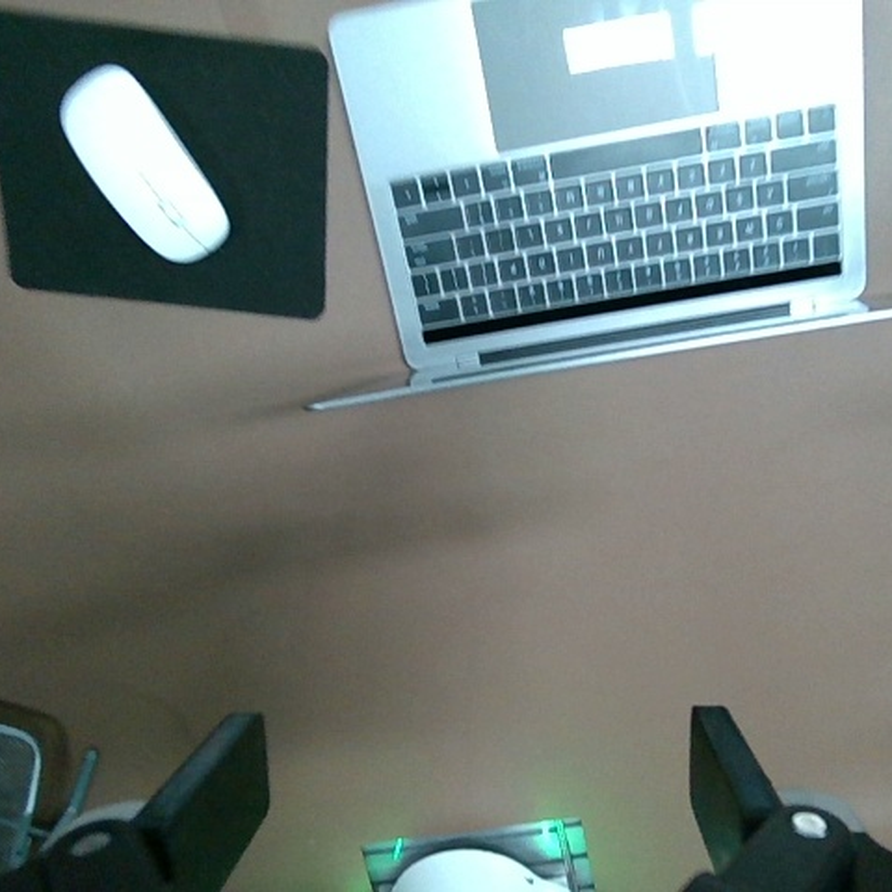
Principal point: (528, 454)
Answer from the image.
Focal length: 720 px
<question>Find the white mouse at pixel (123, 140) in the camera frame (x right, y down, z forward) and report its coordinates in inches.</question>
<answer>[-9.4, -7.3, 16.6]</answer>
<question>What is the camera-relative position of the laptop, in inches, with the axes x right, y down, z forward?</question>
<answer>[1.8, -6.7, 17.4]</answer>
